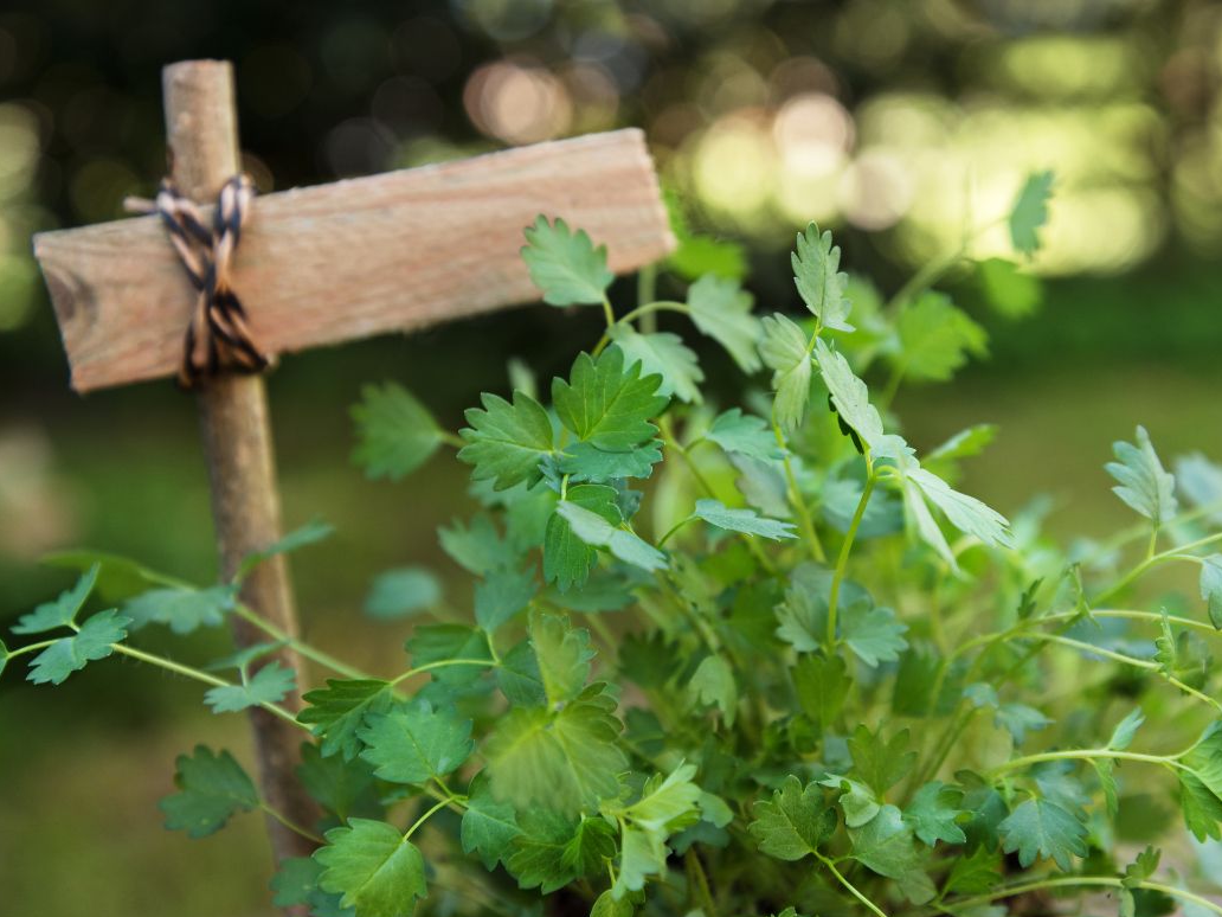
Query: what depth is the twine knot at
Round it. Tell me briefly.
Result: Maybe 29 centimetres.
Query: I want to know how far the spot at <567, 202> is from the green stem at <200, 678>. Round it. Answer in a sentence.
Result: I'd say 10 centimetres.
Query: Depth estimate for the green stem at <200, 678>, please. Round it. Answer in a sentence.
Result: It's roughly 26 centimetres from the lens.
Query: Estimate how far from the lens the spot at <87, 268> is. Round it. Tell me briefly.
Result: 29 centimetres, roughly.
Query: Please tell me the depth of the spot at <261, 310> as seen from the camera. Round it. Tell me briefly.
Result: About 29 centimetres from the camera.
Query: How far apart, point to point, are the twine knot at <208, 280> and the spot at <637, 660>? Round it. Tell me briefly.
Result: Close to 9 centimetres.
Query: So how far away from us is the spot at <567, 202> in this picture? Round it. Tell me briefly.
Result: 30 centimetres, roughly.
